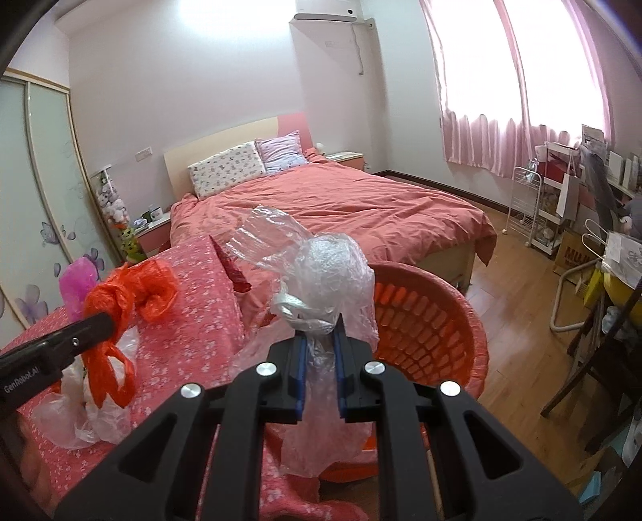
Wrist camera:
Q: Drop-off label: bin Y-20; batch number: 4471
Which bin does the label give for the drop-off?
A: The label gives bin Y-20.
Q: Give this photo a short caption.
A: Gripper holding plastic in a bedroom
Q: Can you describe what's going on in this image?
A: A black two-fingered gripper holds a clear plastic bag near an orange basket in a bedroom, with more plastic bags on a red patterned cloth to the left.
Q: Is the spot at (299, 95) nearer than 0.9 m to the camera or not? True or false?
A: False
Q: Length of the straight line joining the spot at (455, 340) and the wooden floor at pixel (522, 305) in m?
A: Just about 1.21 m.
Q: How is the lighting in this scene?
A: The room is bright, with strong daylight making the window look washed out.
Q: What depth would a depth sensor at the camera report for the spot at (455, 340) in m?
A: About 0.27 m from the camera.
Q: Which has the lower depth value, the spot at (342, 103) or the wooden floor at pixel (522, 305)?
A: Looks like the wooden floor at pixel (522, 305).
